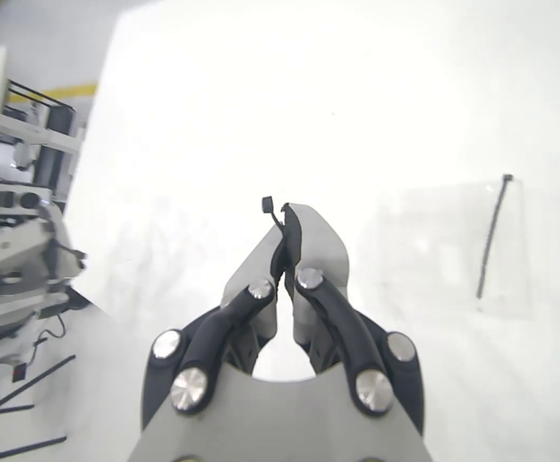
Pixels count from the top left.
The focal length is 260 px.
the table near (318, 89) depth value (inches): 10.8
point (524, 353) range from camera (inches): 6.9
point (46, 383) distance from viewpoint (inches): 74.7
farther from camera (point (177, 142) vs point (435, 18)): point (177, 142)
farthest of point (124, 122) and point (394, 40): point (124, 122)
